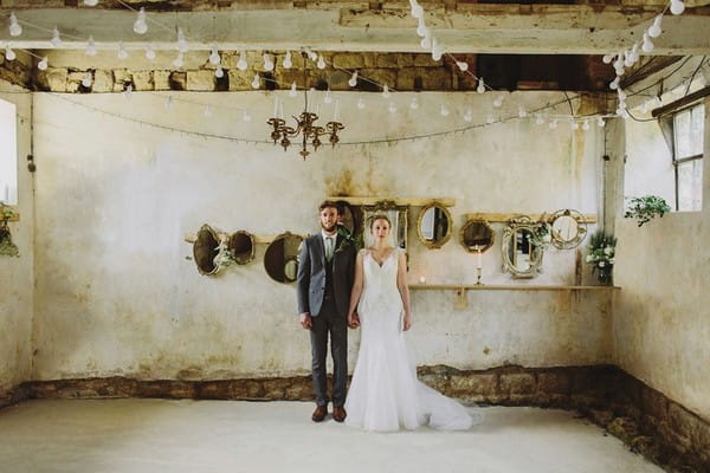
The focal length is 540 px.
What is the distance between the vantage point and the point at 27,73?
515 centimetres

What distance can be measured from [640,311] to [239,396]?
12.4 feet

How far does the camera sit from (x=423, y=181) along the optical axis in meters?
5.27

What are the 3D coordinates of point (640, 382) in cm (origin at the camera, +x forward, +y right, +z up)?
(468, 249, -127)

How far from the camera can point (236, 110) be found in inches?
207

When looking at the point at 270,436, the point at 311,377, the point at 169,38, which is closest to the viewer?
the point at 169,38

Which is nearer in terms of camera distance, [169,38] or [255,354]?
[169,38]

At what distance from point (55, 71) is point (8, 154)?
36.8 inches

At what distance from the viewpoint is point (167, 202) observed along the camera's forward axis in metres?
5.26

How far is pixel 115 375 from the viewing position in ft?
17.2

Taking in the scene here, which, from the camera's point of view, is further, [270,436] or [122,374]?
[122,374]

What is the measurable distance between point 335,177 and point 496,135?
1633mm

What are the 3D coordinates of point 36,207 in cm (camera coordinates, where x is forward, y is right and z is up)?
(524, -310, 28)

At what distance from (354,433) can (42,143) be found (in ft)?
13.2

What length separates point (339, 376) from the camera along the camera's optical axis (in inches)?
180

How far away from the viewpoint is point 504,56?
18.9 ft

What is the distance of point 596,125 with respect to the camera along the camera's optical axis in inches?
209

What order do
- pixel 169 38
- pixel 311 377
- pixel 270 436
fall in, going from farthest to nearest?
pixel 311 377 > pixel 270 436 > pixel 169 38

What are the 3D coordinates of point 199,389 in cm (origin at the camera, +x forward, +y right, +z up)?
(524, -151, -149)

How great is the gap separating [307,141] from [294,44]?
179 centimetres

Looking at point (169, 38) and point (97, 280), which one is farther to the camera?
point (97, 280)

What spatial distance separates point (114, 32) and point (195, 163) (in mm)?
1887

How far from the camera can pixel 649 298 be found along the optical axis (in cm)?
460
